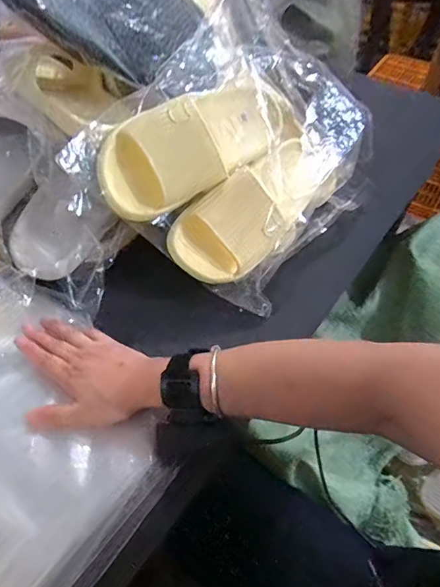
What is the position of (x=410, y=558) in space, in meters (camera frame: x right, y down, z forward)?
(0.198, 0.275, 0.410)

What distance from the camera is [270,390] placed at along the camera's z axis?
13.64 inches

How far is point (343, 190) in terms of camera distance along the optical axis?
0.638m

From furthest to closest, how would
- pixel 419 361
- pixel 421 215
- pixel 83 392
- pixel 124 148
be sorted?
pixel 421 215 → pixel 124 148 → pixel 83 392 → pixel 419 361

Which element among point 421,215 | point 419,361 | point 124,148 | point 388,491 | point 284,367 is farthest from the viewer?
point 421,215

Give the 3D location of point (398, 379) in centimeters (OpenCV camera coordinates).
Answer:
(12.7, 6.2, 29.7)

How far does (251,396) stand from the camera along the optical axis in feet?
1.163

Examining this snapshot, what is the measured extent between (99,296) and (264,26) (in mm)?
377

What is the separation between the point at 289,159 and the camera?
562 mm

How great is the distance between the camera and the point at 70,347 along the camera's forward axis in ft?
1.470

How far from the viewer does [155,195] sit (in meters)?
0.476

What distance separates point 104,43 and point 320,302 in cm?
54.7

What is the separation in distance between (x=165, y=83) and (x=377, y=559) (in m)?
0.580

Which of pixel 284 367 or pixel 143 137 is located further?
pixel 143 137

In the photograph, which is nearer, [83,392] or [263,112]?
[83,392]

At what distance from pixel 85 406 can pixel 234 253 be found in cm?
23.6

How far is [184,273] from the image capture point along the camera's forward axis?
0.497 metres

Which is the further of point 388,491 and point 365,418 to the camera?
point 388,491

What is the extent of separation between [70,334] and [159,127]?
240 mm

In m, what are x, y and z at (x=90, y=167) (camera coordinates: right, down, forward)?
(-0.137, -0.130, 0.465)

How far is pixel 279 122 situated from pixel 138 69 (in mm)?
177

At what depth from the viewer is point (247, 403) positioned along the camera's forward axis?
14.08 inches

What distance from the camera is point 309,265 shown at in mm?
804
